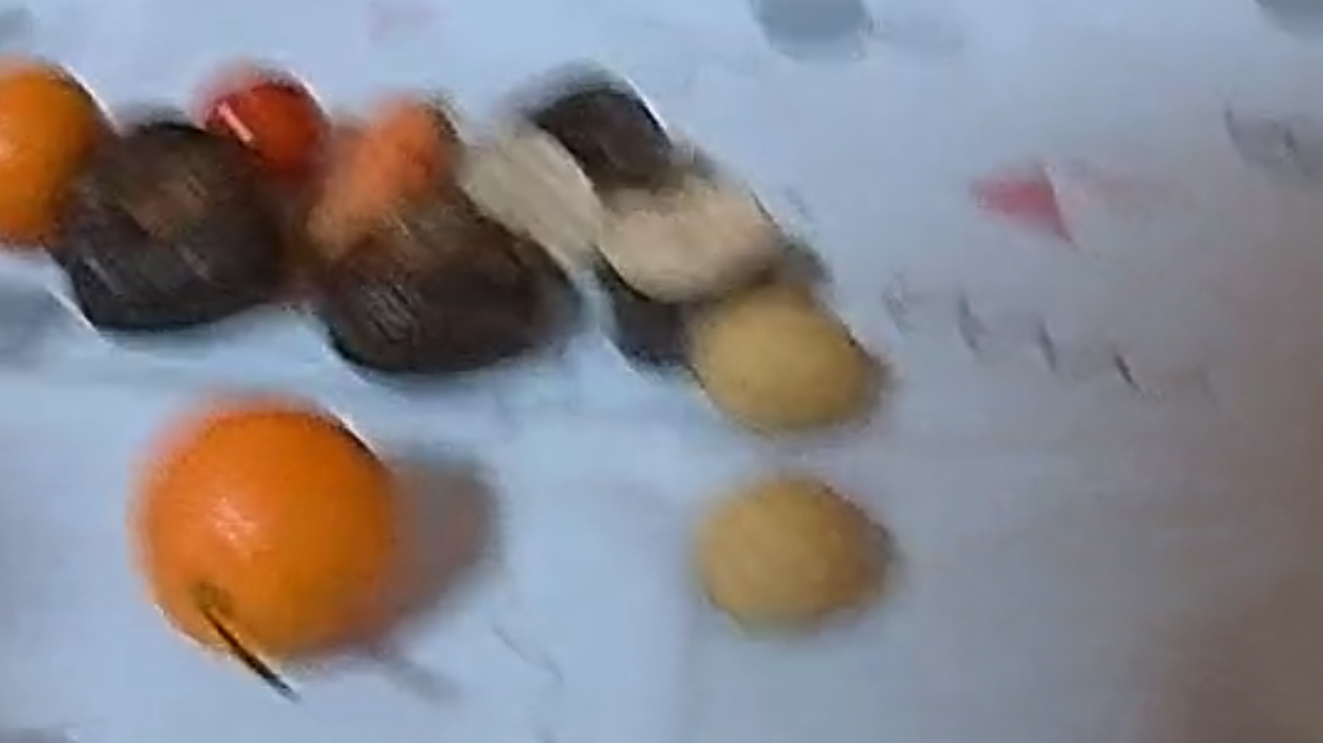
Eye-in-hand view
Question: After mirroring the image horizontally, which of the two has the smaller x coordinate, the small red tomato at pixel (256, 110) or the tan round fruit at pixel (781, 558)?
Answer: the tan round fruit

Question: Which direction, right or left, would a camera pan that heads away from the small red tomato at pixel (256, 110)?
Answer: right

